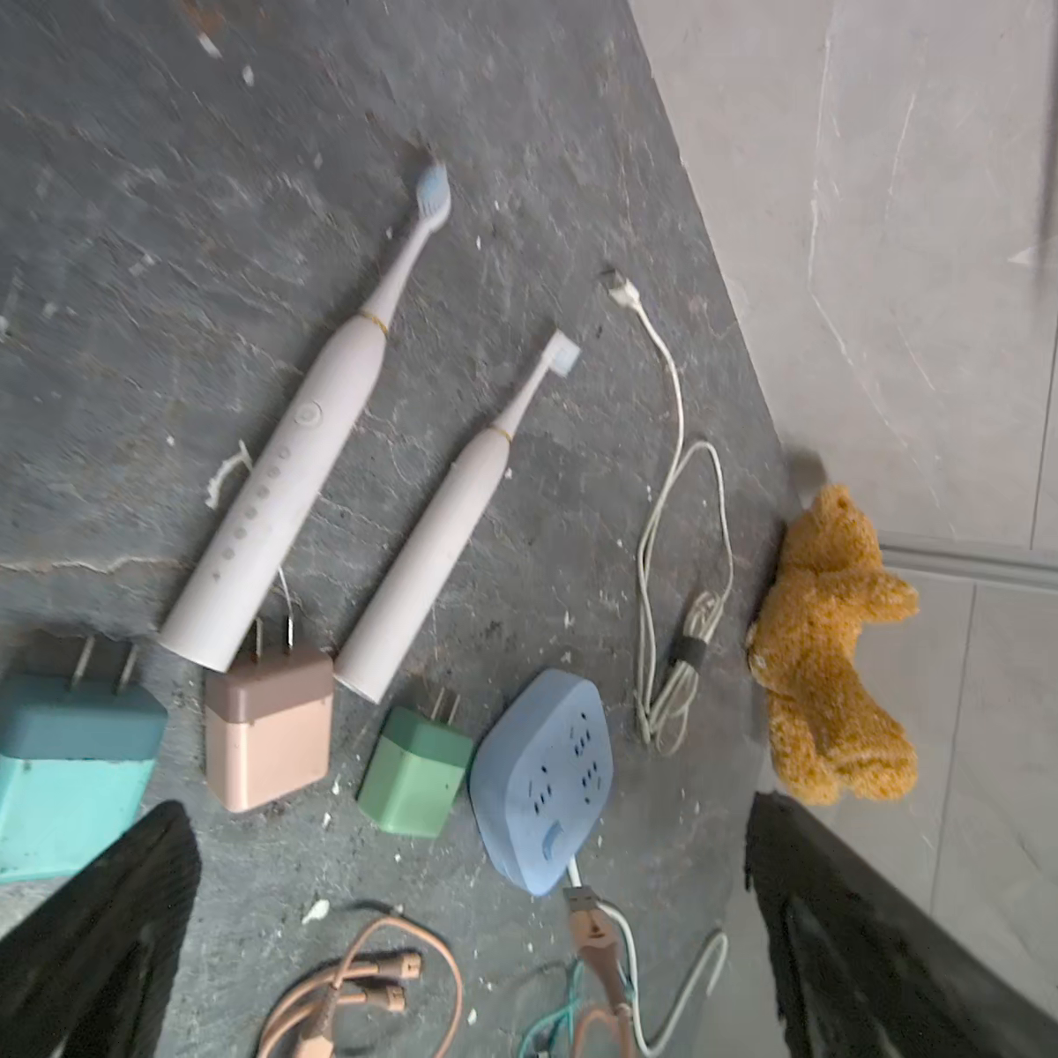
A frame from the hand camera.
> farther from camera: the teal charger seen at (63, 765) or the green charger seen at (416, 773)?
green charger
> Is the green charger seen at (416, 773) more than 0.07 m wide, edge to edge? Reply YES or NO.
NO
